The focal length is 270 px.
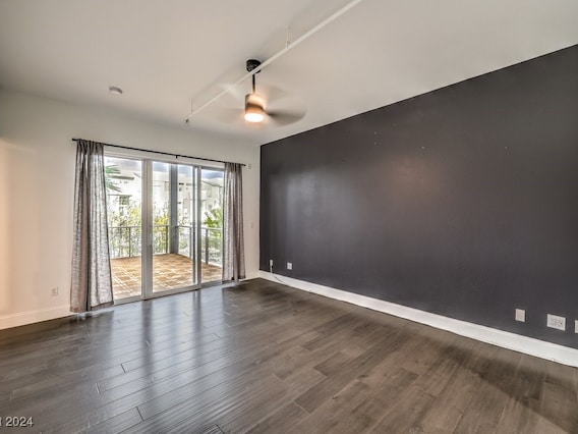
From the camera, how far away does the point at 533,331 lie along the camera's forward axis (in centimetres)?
251

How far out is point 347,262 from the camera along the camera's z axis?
4192 mm

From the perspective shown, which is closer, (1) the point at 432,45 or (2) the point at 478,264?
(1) the point at 432,45

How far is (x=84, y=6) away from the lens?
2.03 m

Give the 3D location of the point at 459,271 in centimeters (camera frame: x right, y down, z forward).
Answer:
(194, 62, 301)

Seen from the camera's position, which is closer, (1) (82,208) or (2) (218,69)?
(2) (218,69)

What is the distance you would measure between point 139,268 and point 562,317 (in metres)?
5.24

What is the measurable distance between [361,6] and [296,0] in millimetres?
470

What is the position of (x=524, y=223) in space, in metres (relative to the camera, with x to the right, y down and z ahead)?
(2.31, 0.06, 2.57)

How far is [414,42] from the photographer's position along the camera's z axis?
2316mm

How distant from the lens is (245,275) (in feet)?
18.0

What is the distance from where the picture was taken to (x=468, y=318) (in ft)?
9.62

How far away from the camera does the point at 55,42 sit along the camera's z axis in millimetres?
2445

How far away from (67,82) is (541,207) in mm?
5077

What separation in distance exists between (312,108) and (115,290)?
4.01 meters

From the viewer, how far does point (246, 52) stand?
8.21ft

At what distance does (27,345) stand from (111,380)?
52.8 inches

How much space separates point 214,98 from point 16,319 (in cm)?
351

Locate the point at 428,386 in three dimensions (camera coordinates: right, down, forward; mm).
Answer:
(1107, 1335, 2101)

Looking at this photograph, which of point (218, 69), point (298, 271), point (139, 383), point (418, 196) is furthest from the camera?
point (298, 271)

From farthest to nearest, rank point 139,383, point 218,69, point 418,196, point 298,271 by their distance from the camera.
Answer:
1. point 298,271
2. point 418,196
3. point 218,69
4. point 139,383

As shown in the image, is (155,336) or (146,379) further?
(155,336)

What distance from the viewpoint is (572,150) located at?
231 centimetres
